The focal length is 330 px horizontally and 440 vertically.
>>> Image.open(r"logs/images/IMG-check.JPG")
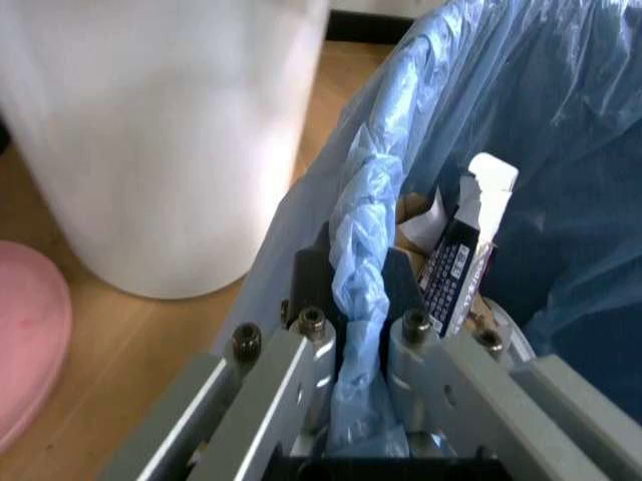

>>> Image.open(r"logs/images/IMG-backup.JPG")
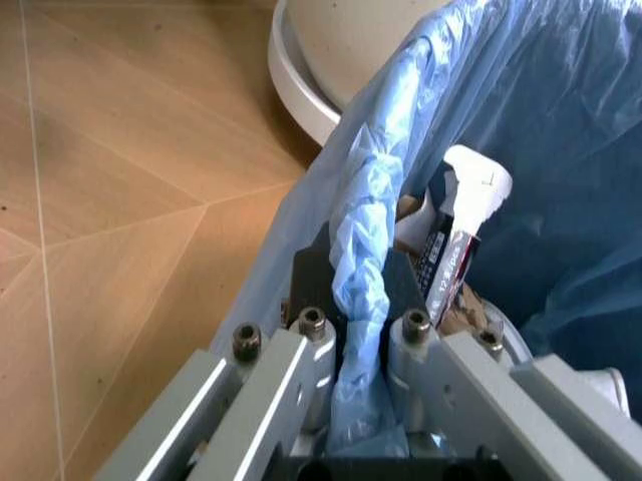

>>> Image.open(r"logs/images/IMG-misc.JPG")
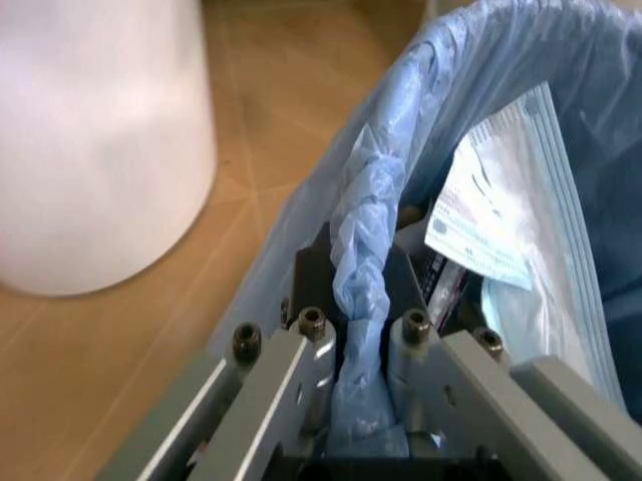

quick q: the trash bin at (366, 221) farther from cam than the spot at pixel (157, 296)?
Nope
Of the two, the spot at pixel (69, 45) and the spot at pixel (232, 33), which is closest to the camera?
the spot at pixel (69, 45)
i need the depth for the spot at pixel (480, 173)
I'd say 19.0 centimeters.
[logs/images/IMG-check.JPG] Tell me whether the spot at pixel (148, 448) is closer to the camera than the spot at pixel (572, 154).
Yep
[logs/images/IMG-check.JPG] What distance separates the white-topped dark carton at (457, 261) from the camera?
Roughly 19.0 centimeters.
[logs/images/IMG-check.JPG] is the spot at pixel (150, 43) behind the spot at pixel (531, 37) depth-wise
Yep
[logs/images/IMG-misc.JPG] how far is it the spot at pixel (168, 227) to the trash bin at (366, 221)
The distance is about 41.0 centimeters.
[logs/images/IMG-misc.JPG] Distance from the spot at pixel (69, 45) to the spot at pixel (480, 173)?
That's roughly 31.0 centimeters.
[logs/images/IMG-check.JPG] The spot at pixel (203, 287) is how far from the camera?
The depth is 44.8 centimeters.
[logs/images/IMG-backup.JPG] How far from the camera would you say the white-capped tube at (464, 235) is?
About 19.1 centimeters.
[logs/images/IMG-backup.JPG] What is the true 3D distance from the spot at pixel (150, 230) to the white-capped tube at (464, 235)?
41.7 centimeters
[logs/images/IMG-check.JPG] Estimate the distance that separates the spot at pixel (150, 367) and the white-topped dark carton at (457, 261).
Best guess: 37.7 centimeters.
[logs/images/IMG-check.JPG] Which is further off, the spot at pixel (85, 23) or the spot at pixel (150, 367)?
My answer is the spot at pixel (150, 367).
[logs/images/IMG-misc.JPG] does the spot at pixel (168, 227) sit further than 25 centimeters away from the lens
Yep
